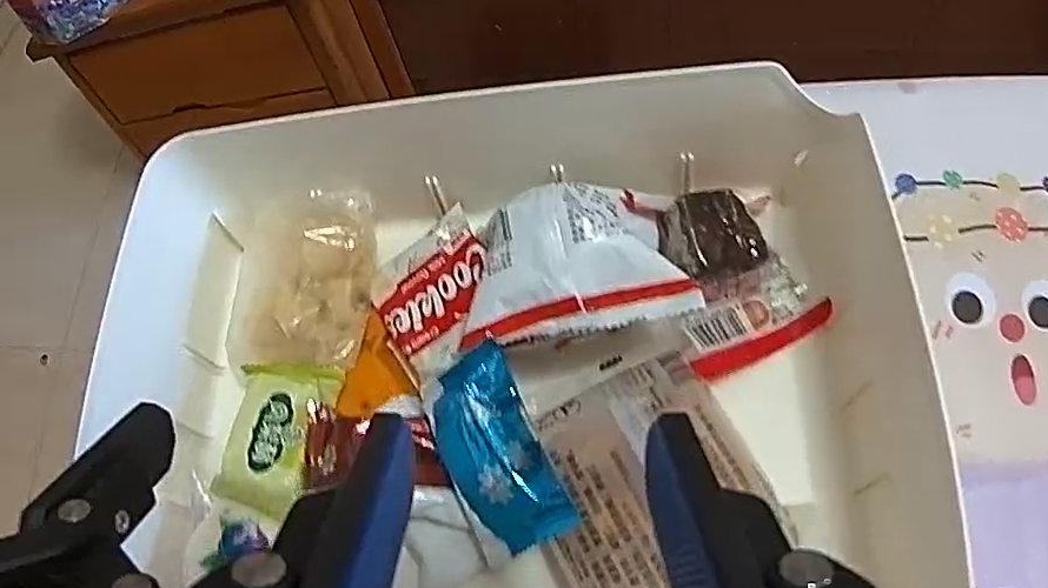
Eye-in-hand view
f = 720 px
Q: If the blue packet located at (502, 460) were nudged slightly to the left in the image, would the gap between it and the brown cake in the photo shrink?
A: no
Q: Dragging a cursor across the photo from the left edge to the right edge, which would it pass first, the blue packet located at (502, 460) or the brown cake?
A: the blue packet
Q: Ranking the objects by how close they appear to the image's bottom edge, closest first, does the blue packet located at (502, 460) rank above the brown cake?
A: yes
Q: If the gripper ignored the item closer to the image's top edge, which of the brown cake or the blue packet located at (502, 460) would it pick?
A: the blue packet
